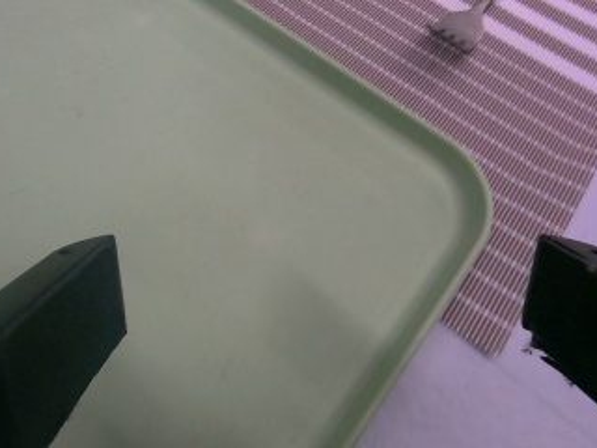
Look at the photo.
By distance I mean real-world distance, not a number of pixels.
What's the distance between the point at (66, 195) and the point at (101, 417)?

85 millimeters.

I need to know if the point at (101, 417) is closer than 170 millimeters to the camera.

Yes.

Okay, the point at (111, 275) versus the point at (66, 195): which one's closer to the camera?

The point at (111, 275).

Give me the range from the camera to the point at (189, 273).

151 millimeters.

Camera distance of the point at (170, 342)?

141 millimeters.

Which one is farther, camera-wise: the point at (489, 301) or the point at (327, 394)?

The point at (489, 301).

